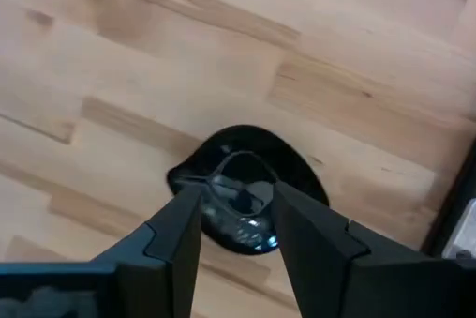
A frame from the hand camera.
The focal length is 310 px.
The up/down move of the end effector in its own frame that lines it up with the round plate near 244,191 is 2 inches down.
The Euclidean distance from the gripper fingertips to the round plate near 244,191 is 4 inches.
